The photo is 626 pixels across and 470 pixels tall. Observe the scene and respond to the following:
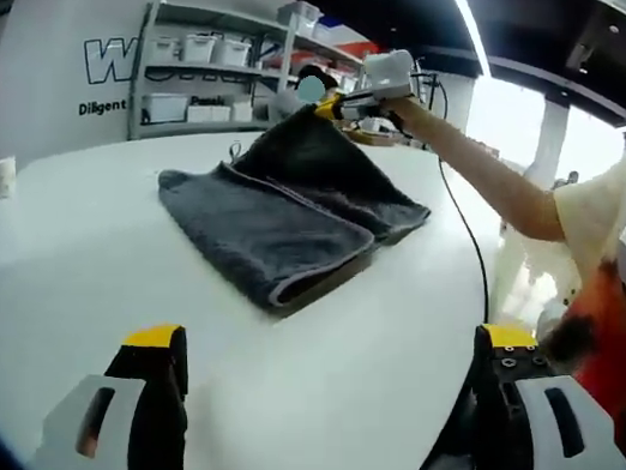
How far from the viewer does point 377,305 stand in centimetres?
21.5

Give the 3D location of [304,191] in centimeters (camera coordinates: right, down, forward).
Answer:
(-1.5, -7.2, 41.5)

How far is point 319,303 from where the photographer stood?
0.684 feet

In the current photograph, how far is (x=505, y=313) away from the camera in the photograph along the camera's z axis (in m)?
0.204

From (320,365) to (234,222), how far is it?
0.201 m

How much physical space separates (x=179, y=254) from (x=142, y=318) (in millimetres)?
91

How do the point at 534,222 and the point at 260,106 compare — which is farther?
the point at 260,106

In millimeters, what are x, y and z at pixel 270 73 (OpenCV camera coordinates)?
(-464, -1640, 2210)

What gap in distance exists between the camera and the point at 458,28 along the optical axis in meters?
2.539

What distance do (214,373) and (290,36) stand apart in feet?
9.639

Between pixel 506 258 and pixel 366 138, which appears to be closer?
pixel 506 258

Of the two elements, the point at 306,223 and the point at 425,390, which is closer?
the point at 425,390

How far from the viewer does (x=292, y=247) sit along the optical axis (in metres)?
0.260

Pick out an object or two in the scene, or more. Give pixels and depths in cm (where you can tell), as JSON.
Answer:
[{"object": "grey towel", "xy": [288, 212], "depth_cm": 34.2}, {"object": "white table", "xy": [84, 290]}]

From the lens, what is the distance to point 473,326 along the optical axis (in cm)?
19.1

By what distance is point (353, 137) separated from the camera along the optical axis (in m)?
1.427

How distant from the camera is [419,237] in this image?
0.347 m

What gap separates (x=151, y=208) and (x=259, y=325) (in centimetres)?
25.9
